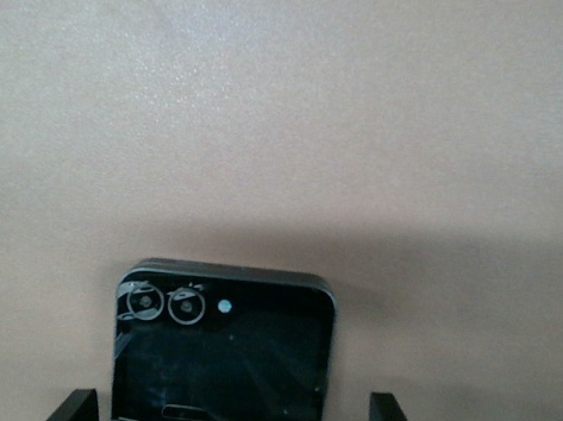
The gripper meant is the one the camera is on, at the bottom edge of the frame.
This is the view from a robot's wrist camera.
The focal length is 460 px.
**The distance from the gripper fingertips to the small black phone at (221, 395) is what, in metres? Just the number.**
0.016

